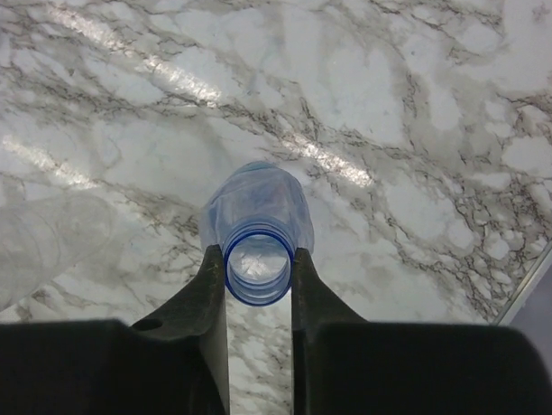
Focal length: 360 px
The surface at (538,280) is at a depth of 371 mm.
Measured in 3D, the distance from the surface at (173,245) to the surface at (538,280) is 385 mm.
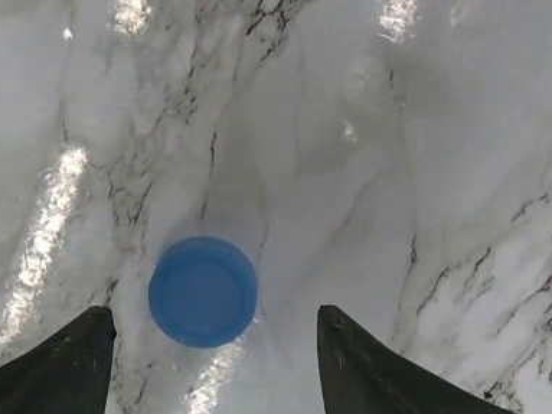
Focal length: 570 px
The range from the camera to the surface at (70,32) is 158 mm.
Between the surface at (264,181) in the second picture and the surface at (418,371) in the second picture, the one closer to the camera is the surface at (418,371) in the second picture.
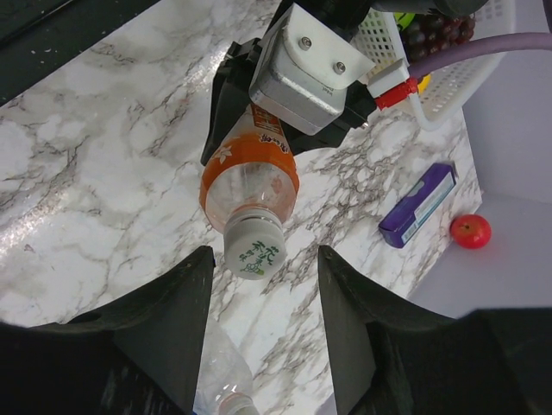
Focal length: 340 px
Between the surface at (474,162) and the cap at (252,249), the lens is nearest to the cap at (252,249).
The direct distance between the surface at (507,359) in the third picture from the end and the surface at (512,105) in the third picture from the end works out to 389 mm.
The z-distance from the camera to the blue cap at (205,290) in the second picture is 163 mm.
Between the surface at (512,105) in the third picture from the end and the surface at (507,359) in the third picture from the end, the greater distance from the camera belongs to the surface at (512,105) in the third picture from the end.
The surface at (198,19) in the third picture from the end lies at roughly 320 mm from the camera.
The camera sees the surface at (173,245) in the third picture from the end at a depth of 353 mm.
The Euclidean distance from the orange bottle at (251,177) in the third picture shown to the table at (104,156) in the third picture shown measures 242 mm.
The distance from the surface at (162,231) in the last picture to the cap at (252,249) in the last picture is 280 mm.
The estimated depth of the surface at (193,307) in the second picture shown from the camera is 163 mm.
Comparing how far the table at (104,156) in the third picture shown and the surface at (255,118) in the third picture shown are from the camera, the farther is the table at (104,156) in the third picture shown.
